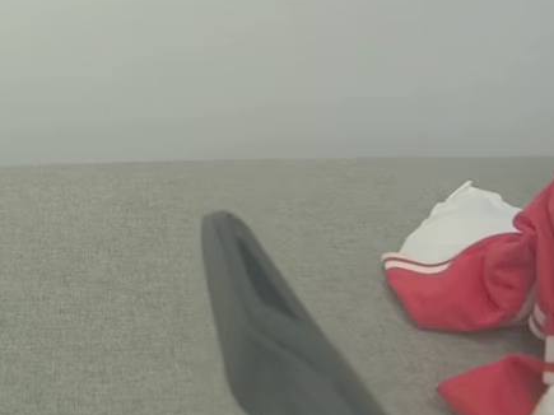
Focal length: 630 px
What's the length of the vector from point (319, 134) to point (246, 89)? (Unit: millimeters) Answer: 97 mm.
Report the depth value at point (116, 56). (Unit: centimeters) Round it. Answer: 60 cm.
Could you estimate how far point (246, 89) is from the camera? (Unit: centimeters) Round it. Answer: 66 cm.
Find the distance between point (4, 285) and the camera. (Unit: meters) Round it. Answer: 0.31 m.
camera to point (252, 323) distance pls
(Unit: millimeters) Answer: 82 mm.
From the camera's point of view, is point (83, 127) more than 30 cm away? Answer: Yep.
